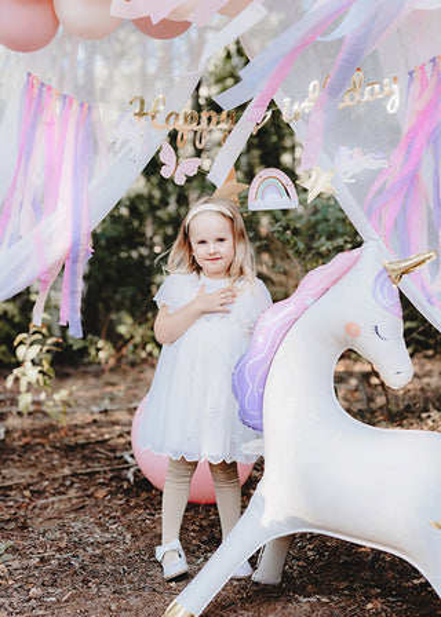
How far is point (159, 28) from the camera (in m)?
2.139
